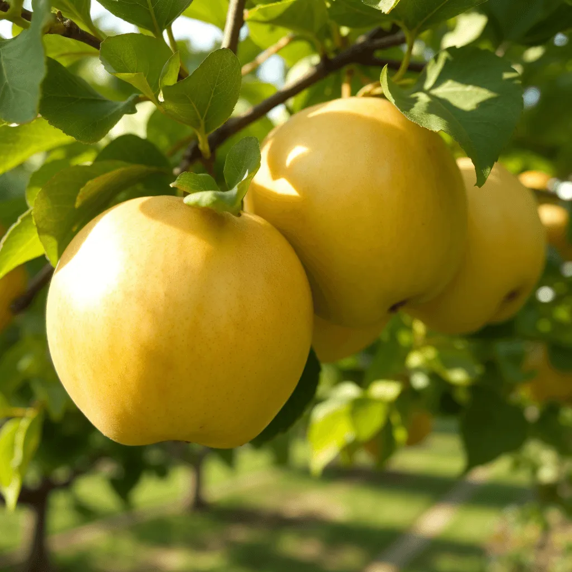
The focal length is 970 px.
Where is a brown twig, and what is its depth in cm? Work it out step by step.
Position in the image: (297, 87)
Endpoints: (177, 169), (400, 32)
Size in pixels = sqrt((400 - 177)^2 + (169 - 32)^2) = 262 px
Real size: about 8.8 cm
Depth = focal length * real size / size in pixels = 970 * 8.8 / 262 = 32.6 cm
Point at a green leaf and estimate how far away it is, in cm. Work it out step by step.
Position in the image: (463, 102)
Endpoints: (386, 67), (514, 127)
Size in pixels = sqrt((514 - 386)^2 + (127 - 67)^2) = 141 px
Real size: about 4.1 cm
Depth = focal length * real size / size in pixels = 970 * 4.1 / 141 = 28.2 cm
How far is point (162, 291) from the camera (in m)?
0.253
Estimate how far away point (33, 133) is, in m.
0.322
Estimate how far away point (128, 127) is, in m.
0.439
